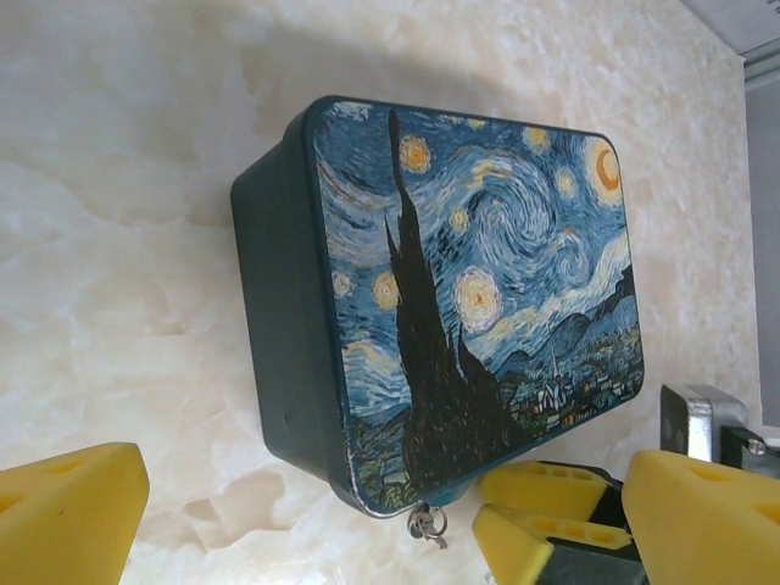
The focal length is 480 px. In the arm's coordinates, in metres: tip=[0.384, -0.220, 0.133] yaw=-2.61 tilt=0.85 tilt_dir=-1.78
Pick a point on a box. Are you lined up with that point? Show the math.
Box: at (488, 280)
Where the gripper would land if lowered straight down: (201, 414)
Offset right in the picture ≈ 0.075 m
Offset up in the picture ≈ 0.051 m
Picture right, in the arm's axes = (cos(yaw), sin(yaw)) = (cos(-2.61), sin(-2.61)) = (-0.862, -0.507)
Picture up, in the arm's axes = (-sin(yaw), cos(yaw)) = (0.507, -0.862)
Move = offset right × picture right + offset up × picture up = 0.075 × (-0.862, -0.507) + 0.051 × (0.507, -0.862) = (-0.039, -0.082) m
Target = tip + move = (0.384, -0.220) + (-0.039, -0.082) = (0.345, -0.302) m
Distance to move = √((-0.039)² + (-0.082)²) = 0.091 m
Lined up (within 0.02 m)? 0.091 ≥ 0.02, so no
